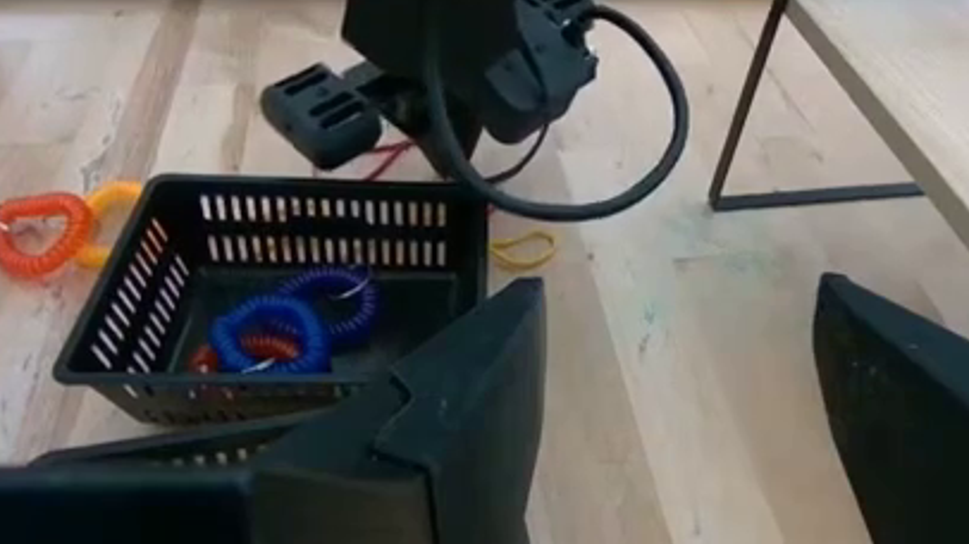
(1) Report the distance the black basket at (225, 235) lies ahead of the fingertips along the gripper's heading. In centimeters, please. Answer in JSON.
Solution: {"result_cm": 24.4}
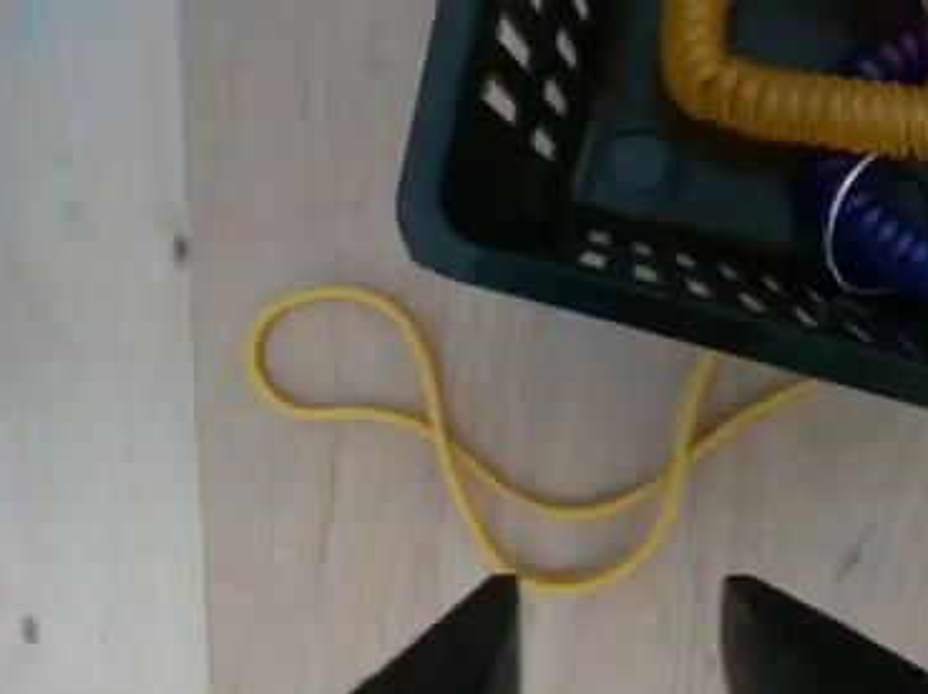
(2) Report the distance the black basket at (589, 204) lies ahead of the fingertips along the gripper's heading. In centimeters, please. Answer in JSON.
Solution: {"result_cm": 4.6}
